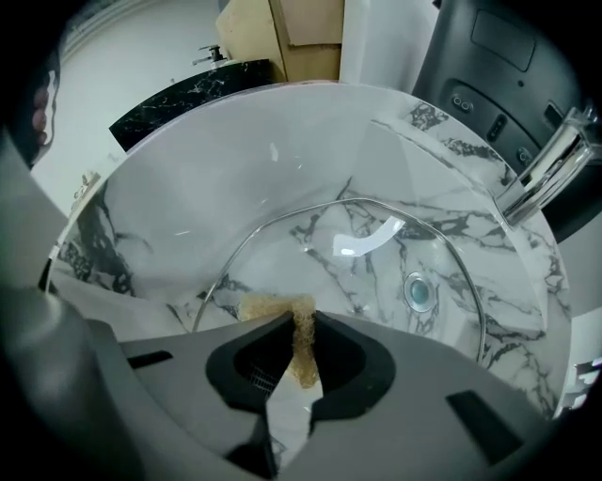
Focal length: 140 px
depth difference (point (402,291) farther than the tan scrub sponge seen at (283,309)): 6.1 centimeters
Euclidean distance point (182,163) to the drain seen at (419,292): 28.4 centimeters
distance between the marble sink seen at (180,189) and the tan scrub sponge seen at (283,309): 11.2 centimeters
